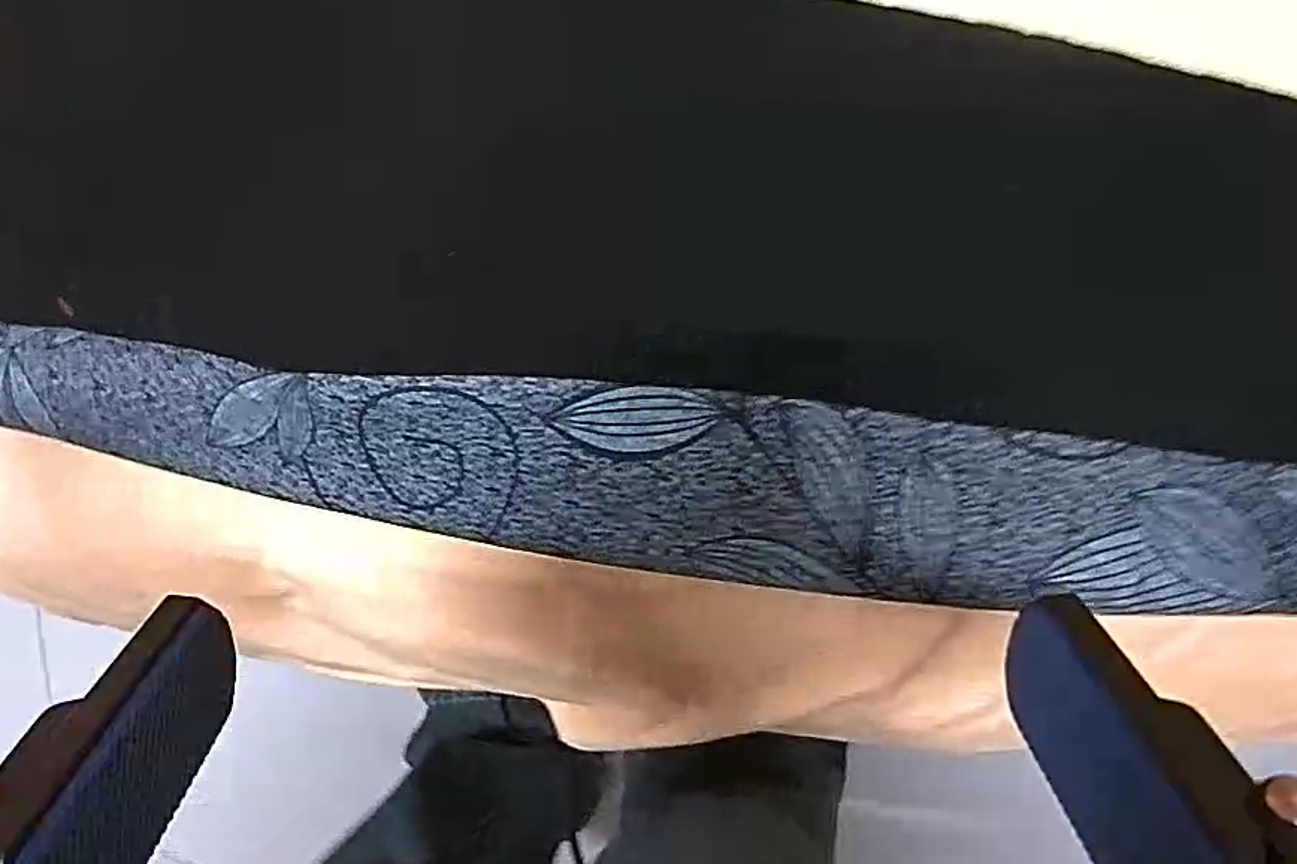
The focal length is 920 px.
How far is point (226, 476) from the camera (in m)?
0.292
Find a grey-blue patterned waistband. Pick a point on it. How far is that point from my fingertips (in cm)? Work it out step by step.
Where the fingertips would meet: pixel (631, 592), depth: about 12.9 cm
Grey-blue patterned waistband: pixel (659, 480), depth: about 26.8 cm
Ahead = object depth - fingertip depth = 26.8 - 12.9 = 13.9 cm
Right of the fingertips: about 1.0 cm
Down from the fingertips: about 0.5 cm
Distance = sqrt(ahead^2 + right^2 + down^2) = sqrt(13.9^2 + 1.0^2 + 0.5^2) = 13.9 cm
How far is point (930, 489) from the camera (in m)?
0.253
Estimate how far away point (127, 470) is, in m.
0.319
